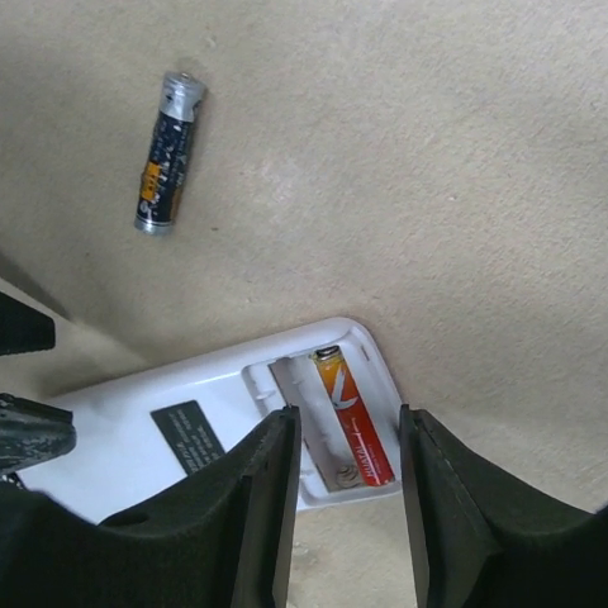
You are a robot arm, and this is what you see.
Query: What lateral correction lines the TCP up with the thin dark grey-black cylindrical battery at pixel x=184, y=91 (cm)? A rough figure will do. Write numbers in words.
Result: four centimetres to the left
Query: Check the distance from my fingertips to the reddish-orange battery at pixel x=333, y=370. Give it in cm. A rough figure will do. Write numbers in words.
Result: one centimetre
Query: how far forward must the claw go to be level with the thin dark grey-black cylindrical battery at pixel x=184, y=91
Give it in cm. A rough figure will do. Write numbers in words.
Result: five centimetres
